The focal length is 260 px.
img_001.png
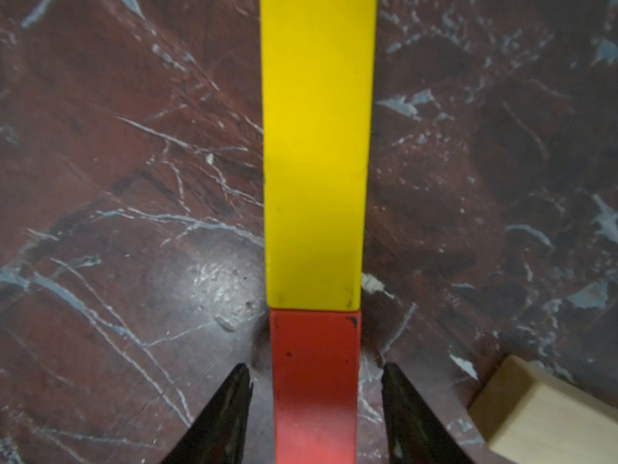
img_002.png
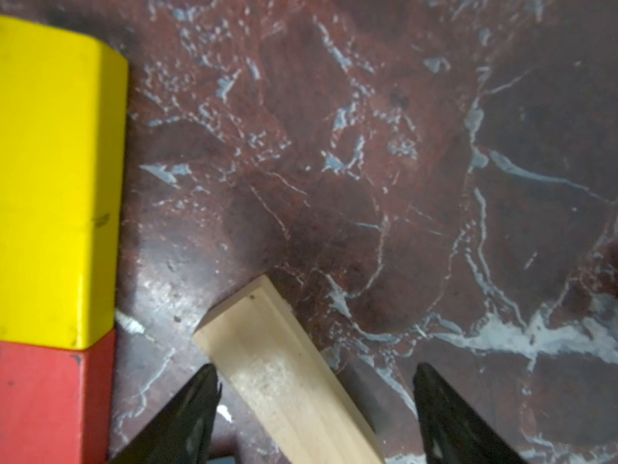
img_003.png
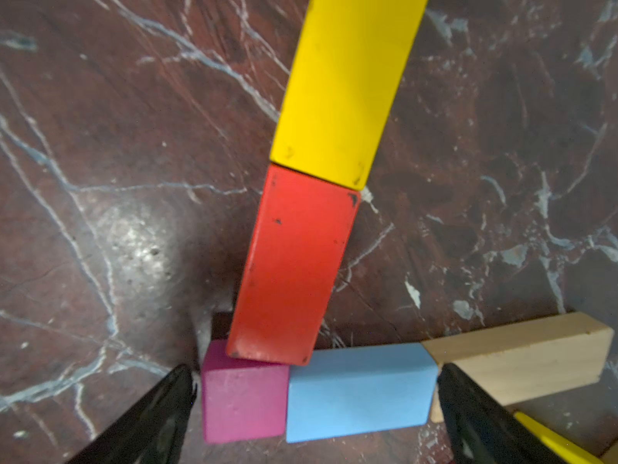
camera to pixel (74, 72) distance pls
Relative to the camera, pixel (74, 72) sits at a depth of 73 mm.
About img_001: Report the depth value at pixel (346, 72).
The estimated depth of pixel (346, 72) from the camera is 68 mm.
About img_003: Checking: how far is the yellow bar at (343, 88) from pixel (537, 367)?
The straight-line distance between the yellow bar at (343, 88) and pixel (537, 367) is 139 mm.
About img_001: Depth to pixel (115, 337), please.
Pixel (115, 337) is at a depth of 106 mm.
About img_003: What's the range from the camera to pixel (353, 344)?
Pixel (353, 344) appears at a camera distance of 114 mm.
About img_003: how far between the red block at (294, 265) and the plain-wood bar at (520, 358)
Going straight from the red block at (294, 265) to the plain-wood bar at (520, 358) covers 109 mm.
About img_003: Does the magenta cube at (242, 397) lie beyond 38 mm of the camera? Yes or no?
Yes
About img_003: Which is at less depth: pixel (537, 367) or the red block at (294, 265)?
Comparing how far pixel (537, 367) and the red block at (294, 265) are from the camera, the nearer is the red block at (294, 265).
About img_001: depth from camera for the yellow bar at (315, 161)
The image puts the yellow bar at (315, 161) at a depth of 73 mm.
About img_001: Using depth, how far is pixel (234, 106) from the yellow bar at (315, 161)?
The actual distance between pixel (234, 106) and the yellow bar at (315, 161) is close to 35 mm.
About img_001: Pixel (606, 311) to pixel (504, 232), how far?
The 3D distance between pixel (606, 311) and pixel (504, 232) comes to 49 mm.
